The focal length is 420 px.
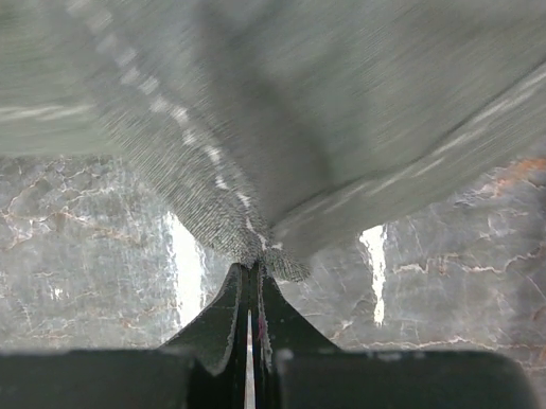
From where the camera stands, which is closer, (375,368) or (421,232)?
(375,368)

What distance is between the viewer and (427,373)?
0.03 metres

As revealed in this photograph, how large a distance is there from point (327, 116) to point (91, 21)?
112 mm

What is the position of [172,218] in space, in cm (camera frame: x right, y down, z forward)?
(-5.2, 0.8, 21.3)

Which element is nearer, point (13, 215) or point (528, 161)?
point (528, 161)

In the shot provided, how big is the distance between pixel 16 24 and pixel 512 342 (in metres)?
0.28

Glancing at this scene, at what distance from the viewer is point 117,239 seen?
0.22 meters

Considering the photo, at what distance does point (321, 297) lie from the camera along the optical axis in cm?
21.0

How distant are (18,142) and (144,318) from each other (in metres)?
0.12

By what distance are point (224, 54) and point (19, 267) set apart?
0.560ft

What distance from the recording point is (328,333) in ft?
0.70

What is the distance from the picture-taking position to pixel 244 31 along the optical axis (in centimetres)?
17.5

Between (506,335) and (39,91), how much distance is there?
0.26m

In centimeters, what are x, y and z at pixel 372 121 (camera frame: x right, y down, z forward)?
(4.3, -3.6, 18.4)

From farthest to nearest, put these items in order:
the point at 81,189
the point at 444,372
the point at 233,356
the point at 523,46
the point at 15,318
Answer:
the point at 15,318 > the point at 81,189 > the point at 523,46 > the point at 233,356 > the point at 444,372

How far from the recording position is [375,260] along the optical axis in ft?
0.67

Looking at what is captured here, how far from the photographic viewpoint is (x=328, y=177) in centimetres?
18.6

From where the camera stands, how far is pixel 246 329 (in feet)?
0.29

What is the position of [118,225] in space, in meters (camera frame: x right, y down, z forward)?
(-0.083, 0.011, 0.218)

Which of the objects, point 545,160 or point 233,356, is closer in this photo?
point 233,356

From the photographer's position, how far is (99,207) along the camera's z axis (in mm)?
218

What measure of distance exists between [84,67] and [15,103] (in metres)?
0.04

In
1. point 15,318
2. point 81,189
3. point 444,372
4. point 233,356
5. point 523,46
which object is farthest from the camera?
point 15,318
